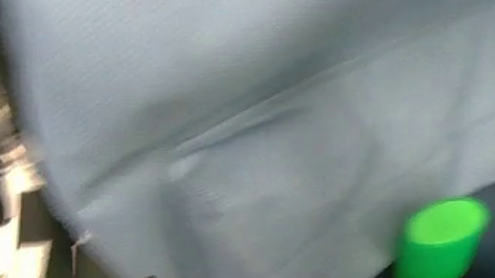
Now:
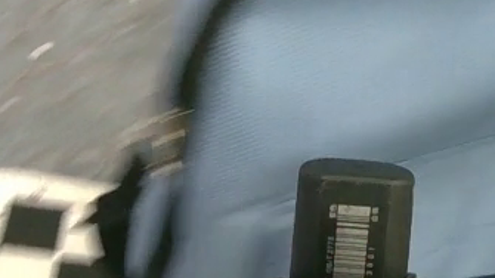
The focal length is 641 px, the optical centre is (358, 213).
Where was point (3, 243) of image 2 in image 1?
[22, 241]
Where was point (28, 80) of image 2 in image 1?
hidden
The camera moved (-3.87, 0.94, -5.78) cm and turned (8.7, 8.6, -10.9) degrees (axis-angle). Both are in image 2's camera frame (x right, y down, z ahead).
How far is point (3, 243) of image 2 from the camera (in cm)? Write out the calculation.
Match in image 1: (22, 241)
Lens distortion: small
With the camera's turn undone = (22, 241) rotated by (-8.7, -8.6, 10.9) degrees = (-126, 265)
Parallax in x = -126 - 3 = -129 px
Pixels from centre = -126 - 358 = -484 px
Depth = (focal length * move right - pixels from centre * move ahead) / parallax = (641 * (-3.87) - (-484) * (-5.78)) / (-129) = (-2480.67 - 2797.52) / (-129) = -5278.19 / (-129) = 40.9 cm
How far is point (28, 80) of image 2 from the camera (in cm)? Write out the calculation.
Match in image 1: hidden, so can't triangulate
Estimated depth ≈ 46.9 cm
